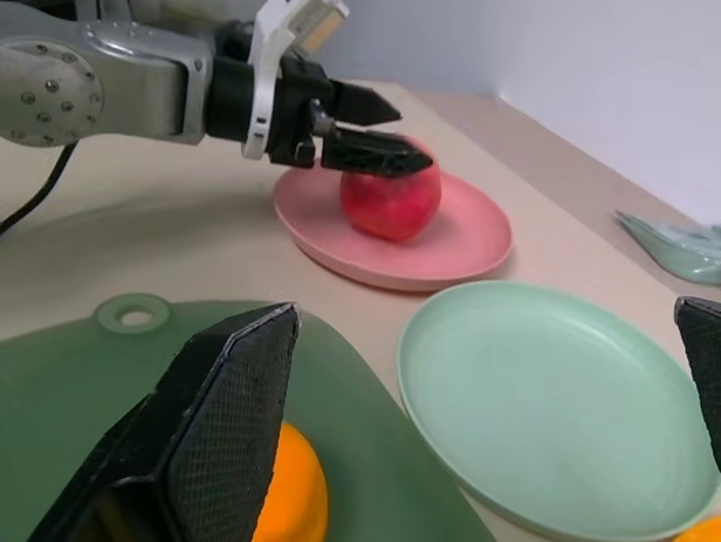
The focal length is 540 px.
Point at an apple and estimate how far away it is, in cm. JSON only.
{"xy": [388, 207], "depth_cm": 40.1}
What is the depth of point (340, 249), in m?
0.41
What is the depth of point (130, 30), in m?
0.29
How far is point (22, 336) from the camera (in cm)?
27.5
